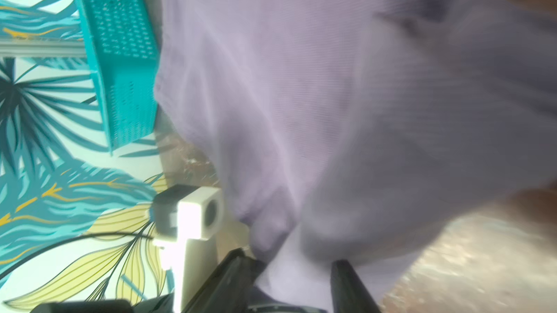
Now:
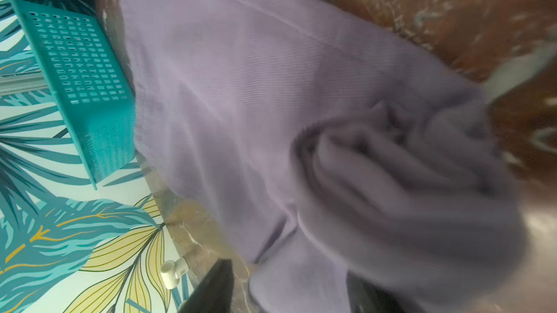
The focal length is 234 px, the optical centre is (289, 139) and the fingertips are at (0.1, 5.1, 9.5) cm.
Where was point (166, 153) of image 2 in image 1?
[181, 100]
